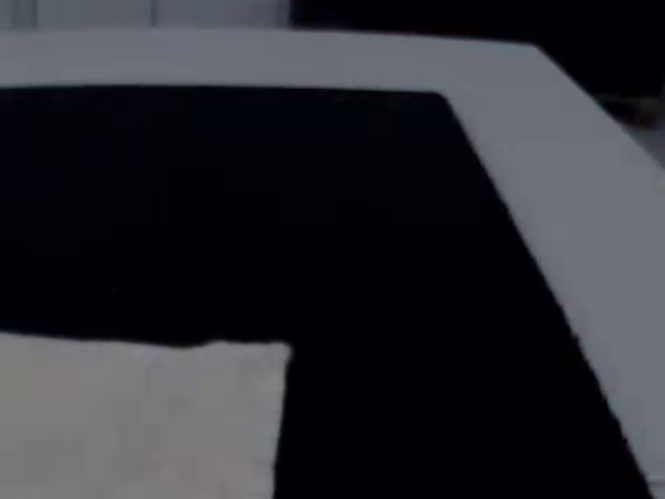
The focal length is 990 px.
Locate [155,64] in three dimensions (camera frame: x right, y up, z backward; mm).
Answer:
(-175, 186, -948)

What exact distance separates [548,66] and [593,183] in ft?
1.15

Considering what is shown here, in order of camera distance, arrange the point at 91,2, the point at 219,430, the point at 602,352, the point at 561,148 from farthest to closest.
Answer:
the point at 91,2 → the point at 561,148 → the point at 602,352 → the point at 219,430

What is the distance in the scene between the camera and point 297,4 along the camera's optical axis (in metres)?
3.76

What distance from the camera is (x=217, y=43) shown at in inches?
40.79

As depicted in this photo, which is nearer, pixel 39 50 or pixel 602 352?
pixel 602 352

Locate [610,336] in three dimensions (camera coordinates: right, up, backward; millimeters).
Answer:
(161, -48, -546)

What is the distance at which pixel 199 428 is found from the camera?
42.0cm

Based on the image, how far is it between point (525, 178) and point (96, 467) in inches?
18.04

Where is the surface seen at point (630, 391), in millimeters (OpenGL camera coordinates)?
(159, -73, -497)

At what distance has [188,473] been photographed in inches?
15.48

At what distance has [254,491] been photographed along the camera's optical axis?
1.268ft

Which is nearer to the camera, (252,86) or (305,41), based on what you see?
(252,86)

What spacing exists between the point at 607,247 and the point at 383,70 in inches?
15.58

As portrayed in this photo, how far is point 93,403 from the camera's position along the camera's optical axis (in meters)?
0.43

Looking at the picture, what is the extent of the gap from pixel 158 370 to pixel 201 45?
0.63 m

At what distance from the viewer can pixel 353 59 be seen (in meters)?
1.01

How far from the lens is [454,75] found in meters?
0.99

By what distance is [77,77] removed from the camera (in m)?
0.90

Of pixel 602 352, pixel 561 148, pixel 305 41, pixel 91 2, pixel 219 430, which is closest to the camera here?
pixel 219 430

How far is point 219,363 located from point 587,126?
0.54m

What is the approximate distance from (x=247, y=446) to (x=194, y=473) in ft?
0.09

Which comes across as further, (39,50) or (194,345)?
(39,50)
